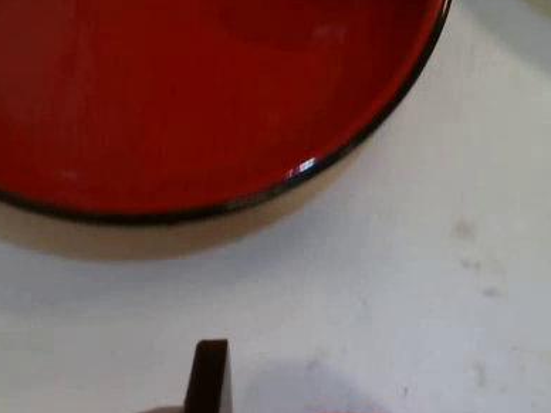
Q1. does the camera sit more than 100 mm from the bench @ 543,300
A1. yep

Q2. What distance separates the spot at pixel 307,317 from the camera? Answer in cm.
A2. It's roughly 32.6 cm from the lens.

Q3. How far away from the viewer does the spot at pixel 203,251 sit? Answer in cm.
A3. Its depth is about 33.1 cm.

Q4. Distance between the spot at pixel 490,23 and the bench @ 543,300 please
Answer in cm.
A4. Roughly 12.0 cm in a straight line.

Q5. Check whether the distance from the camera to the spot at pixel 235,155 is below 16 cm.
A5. nope

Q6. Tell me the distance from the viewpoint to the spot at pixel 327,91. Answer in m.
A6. Close to 0.348 m.

